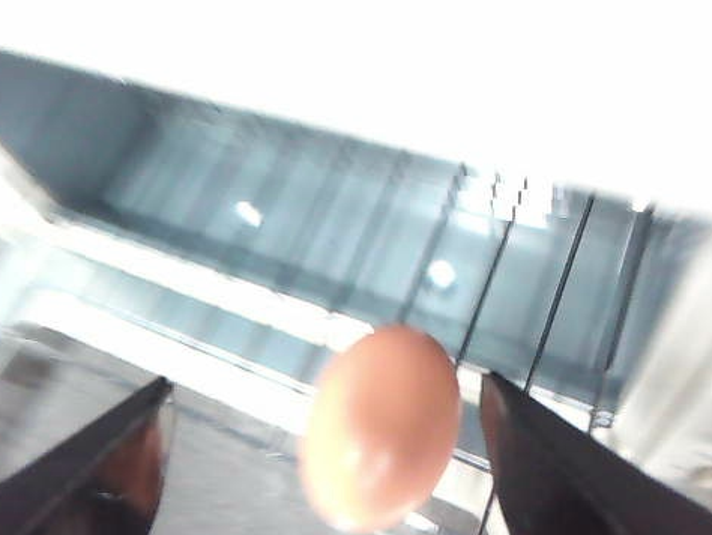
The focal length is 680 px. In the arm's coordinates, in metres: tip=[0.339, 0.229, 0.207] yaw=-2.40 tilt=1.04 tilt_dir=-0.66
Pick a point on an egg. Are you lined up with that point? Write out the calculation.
Egg: pixel (382, 424)
Where the gripper would land if lowered straight down: (402, 512)
Error right in the image ≈ -0.002 m
Error up in the image ≈ 0.021 m
Image right, in the arm's axes = (cos(yaw), sin(yaw)) = (cos(-2.40), sin(-2.40)) = (-0.737, -0.675)
Image up, in the arm's axes = (-sin(yaw), cos(yaw)) = (0.675, -0.737)
Move = error right · image right + error up · image up = -0.002 · (-0.737, -0.675) + 0.021 · (0.675, -0.737) = (0.016, -0.014) m
Target = tip + move = (0.339, 0.229) + (0.016, -0.014) = (0.355, 0.215) m
Distance to move = √(0.016² + (-0.014)²) = 0.021 m
Lined up (within 0.02 m)? 0.021 ≥ 0.02, so no
